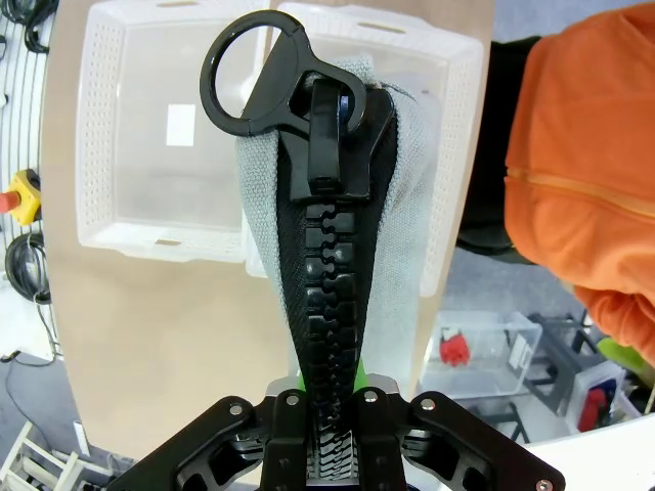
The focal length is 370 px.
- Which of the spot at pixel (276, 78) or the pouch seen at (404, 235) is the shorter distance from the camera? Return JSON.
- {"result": "spot at pixel (276, 78)"}
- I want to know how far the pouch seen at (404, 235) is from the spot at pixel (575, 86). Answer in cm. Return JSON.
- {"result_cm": 39.3}
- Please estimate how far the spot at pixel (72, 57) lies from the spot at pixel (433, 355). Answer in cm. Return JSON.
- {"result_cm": 159.4}
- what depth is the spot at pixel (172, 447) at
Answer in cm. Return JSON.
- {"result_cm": 8.1}
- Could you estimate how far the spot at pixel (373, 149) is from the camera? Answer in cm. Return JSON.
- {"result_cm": 9.6}
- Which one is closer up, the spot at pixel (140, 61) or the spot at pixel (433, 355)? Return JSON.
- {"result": "spot at pixel (140, 61)"}
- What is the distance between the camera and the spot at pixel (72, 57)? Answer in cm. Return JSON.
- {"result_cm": 36.7}
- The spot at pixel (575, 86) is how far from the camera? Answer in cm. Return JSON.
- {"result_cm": 33.9}
